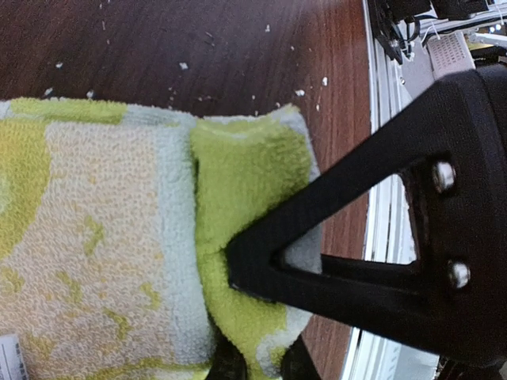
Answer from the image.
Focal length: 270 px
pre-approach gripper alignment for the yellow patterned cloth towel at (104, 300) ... Left 4 cm, up 4 cm.
